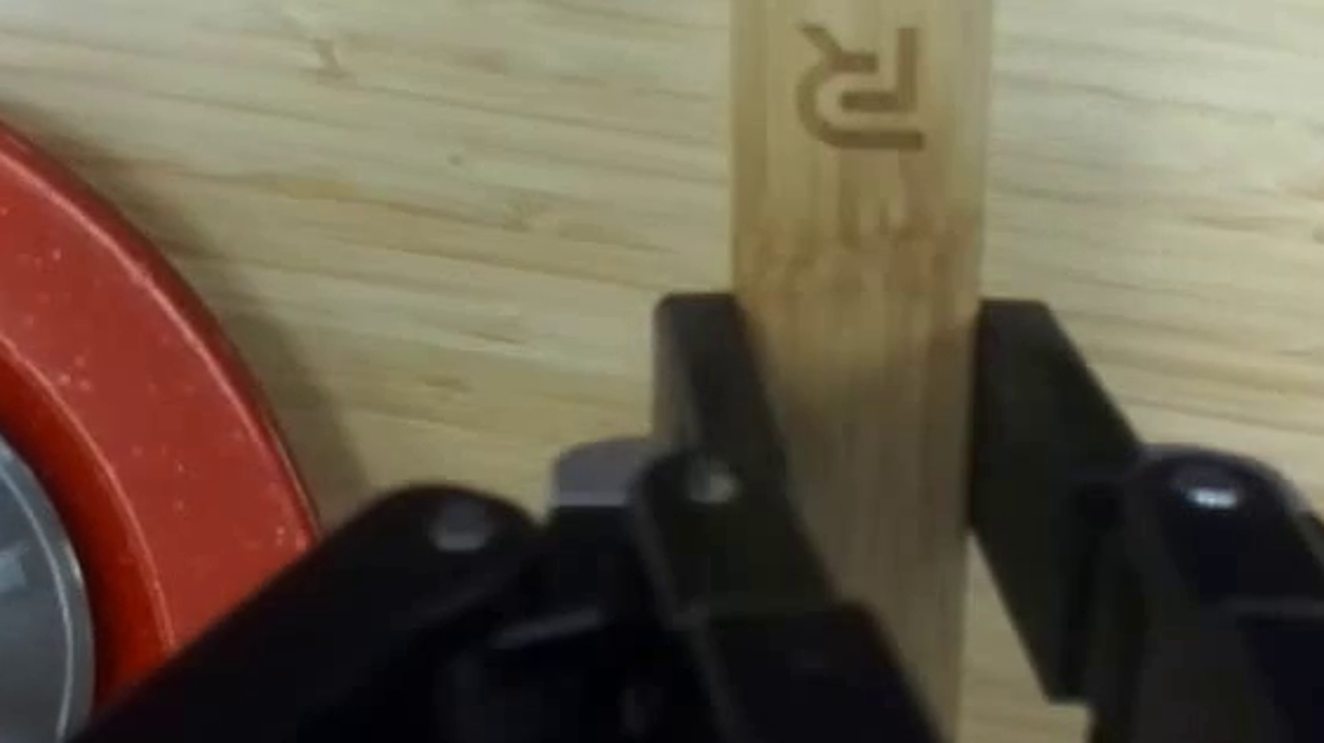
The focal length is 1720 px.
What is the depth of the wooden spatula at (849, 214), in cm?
16.0
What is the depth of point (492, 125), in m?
0.309
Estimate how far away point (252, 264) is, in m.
0.312
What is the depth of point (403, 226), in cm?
31.1
